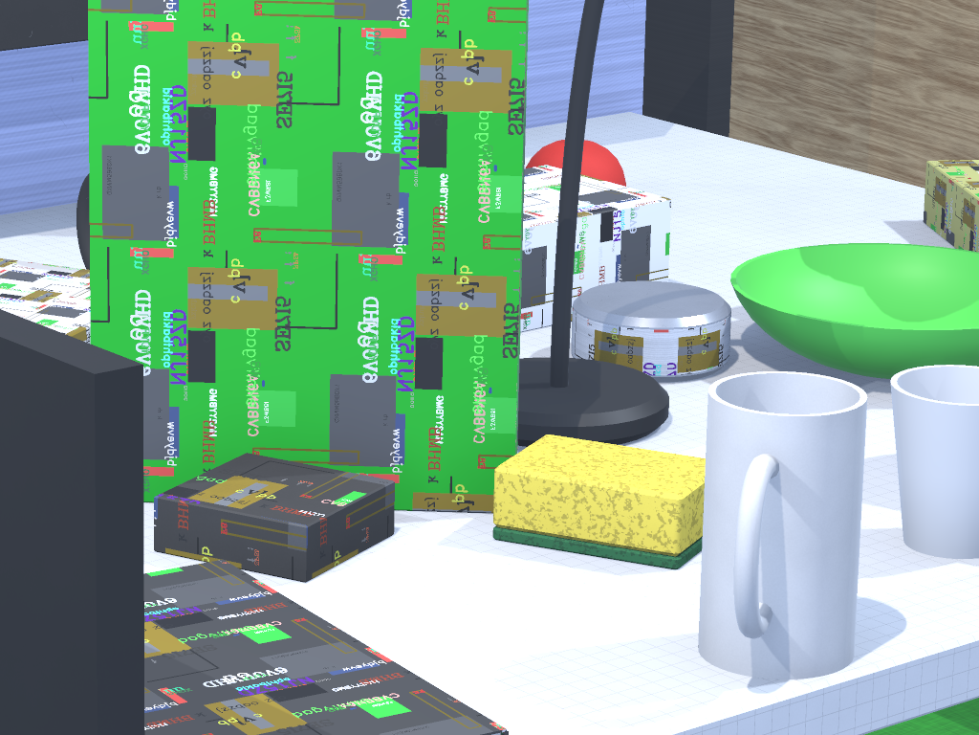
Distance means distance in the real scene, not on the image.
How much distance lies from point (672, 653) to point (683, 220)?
30.28 inches

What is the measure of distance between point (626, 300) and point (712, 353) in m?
0.056

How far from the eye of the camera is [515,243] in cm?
172.4

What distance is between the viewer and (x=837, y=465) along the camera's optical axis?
1540 mm

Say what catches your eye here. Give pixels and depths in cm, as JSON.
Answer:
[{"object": "mug", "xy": [781, 523], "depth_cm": 154.0}, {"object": "sponge", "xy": [601, 501], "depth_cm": 169.5}]

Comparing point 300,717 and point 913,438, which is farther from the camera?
point 913,438

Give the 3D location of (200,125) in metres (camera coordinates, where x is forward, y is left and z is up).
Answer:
(1.714, 0.132, 0.110)

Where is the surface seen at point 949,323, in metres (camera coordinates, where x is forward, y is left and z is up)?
(2.074, -0.255, 0.024)

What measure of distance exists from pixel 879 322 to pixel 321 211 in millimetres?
466

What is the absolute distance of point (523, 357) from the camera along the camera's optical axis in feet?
6.625

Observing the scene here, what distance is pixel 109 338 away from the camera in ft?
5.719

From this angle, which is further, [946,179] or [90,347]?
[946,179]

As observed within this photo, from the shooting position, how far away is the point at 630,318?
1.971m

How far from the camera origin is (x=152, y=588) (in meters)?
1.598

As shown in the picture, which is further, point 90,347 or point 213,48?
point 213,48

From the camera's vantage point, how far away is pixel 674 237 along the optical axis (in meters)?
2.282

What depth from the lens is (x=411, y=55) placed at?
1702 mm

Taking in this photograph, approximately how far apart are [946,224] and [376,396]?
0.641m
